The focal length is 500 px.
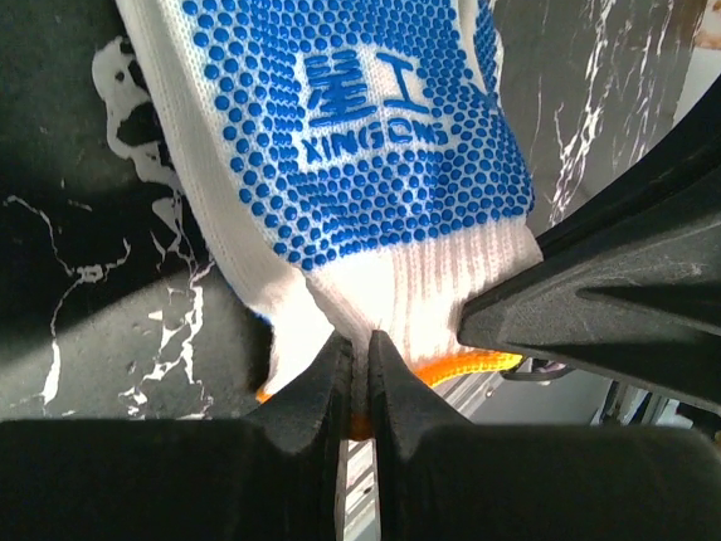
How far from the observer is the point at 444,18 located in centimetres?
15.1

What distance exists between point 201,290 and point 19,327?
0.052 m

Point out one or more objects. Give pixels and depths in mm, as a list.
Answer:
- blue-dotted palm (373, 135): 133 mm

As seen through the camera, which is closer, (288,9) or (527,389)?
(288,9)

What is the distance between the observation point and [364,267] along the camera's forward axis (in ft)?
0.430

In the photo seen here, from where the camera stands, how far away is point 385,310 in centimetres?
13.5

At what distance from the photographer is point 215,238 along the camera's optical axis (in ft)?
0.429

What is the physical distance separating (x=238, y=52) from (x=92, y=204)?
55 mm

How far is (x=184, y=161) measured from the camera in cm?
12.5

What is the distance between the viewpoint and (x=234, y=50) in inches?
4.55

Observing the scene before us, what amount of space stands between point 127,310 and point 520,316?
115mm

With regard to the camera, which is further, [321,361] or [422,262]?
[422,262]

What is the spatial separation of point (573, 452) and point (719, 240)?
0.118 meters

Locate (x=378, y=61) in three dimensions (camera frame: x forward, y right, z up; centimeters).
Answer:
(13.7, 0.5, 5.8)

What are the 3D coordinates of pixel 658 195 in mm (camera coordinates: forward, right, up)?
(130, 79, 20)

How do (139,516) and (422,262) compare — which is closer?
(139,516)

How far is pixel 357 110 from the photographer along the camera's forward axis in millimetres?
132

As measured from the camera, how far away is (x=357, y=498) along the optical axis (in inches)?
11.82
